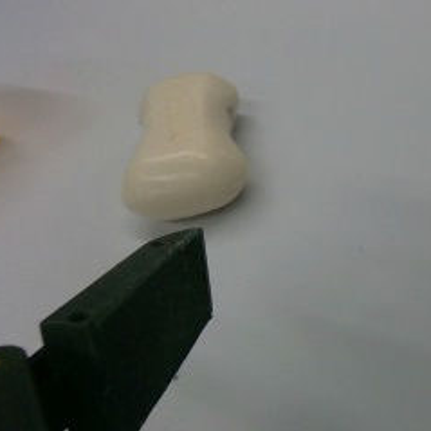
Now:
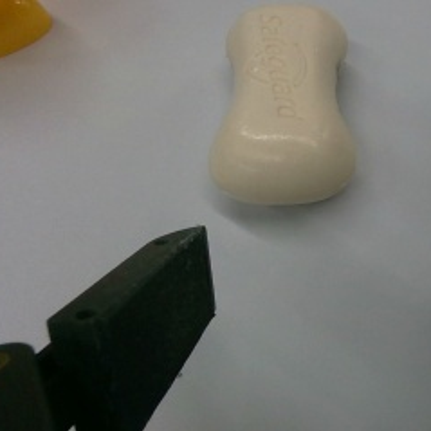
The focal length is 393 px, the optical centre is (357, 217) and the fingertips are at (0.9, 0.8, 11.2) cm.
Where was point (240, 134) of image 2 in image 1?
[143, 161]
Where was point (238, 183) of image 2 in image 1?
[145, 199]
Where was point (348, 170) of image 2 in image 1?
[239, 176]
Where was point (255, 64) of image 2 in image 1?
[155, 114]
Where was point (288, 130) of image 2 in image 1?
[180, 149]
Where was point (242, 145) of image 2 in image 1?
[145, 168]
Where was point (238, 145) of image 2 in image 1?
[142, 169]
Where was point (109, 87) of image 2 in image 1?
[45, 172]
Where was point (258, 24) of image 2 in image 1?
[158, 90]
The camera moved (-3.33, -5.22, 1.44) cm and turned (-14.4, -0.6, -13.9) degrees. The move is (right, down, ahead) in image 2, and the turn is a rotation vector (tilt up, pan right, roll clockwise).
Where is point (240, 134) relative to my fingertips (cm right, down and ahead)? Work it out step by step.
In image 1: (143, 161)
Lens distortion: small
Without the rotation = (143, 161) rotated by (14.4, 0.6, 13.9) degrees = (163, 0)
Parallax in y = 0 - 134 = -134 px
Pixels from centre = 0 - 217 = -217 px
Depth = (focal length * move down - pixels from centre * move ahead) / parallax = (393 * (-5.22) - (-217) * 1.44) / (-134) = (-2051.46 - (-312.48)) / (-134) = -1738.98 / (-134) = 13.0 cm
Right of the camera = (x - centre x) * depth / focal length = (240 - 357) * 13.0 / 393 = -3.9 cm
Down from the camera = (y - centre y) * depth / focal length = (134 - 217) * 13.0 / 393 = -2.7 cm
Offset = (right, down, depth) - fingertips = (-3.9, -2.7, 13.0) - (0.9, 0.8, 11.2) = (-4.8, -3.5, 1.8) cm
Is that point where the fingertips would close? no
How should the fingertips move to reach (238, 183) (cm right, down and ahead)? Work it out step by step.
In image 1: (145, 199)
Lens distortion: small
Without the rotation = (145, 199) rotated by (14.4, 0.6, 13.9) degrees = (161, 44)
Parallax in y = 44 - 183 = -139 px
Pixels from centre = 44 - 217 = -173 px
Depth = (focal length * move down - pixels from centre * move ahead) / parallax = (393 * (-5.22) - (-173) * 1.44) / (-139) = (-2051.46 - (-249.12)) / (-139) = -1802.34 / (-139) = 13.0 cm
Right of the camera = (x - centre x) * depth / focal length = (238 - 357) * 13.0 / 393 = -3.9 cm
Down from the camera = (y - centre y) * depth / focal length = (183 - 217) * 13.0 / 393 = -1.1 cm
Offset = (right, down, depth) - fingertips = (-3.9, -1.1, 13.0) - (0.9, 0.8, 11.2) = (-4.8, -1.9, 1.8) cm
Is that point where the fingertips would close? no
